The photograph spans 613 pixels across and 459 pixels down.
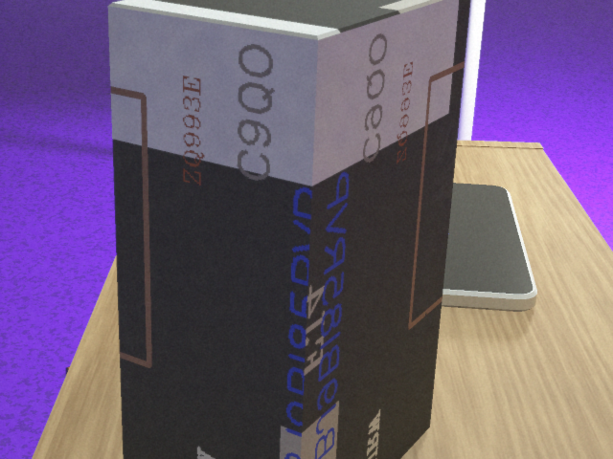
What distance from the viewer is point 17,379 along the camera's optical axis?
1114 millimetres

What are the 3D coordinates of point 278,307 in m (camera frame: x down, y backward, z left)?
(0.020, -0.264, 0.007)

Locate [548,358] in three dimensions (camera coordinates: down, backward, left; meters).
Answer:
(0.050, -0.410, -0.094)

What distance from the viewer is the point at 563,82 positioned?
2418mm

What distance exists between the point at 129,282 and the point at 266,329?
0.146 ft

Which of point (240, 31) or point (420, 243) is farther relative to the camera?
point (420, 243)

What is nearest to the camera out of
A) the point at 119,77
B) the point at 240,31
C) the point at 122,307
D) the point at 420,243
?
the point at 240,31

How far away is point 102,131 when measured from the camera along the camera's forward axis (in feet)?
6.36

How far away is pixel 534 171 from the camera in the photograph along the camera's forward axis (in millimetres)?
621

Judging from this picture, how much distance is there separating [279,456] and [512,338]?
0.563 feet

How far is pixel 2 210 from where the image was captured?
155.6cm

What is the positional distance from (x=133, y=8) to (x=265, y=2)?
1.35 inches

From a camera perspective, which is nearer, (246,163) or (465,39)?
(246,163)

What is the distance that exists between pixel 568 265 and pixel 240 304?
0.867 feet

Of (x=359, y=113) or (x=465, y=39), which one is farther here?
(x=465, y=39)

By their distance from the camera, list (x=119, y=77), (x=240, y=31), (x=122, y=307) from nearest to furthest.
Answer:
1. (x=240, y=31)
2. (x=119, y=77)
3. (x=122, y=307)

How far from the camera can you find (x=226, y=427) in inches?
11.29

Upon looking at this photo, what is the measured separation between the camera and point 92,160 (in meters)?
1.78

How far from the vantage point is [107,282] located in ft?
1.50

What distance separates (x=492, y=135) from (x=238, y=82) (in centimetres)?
180.4

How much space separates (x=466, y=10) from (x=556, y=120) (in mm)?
1876

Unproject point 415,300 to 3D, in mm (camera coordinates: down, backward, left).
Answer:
(22, -321, -33)

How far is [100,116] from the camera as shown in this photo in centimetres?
202.9
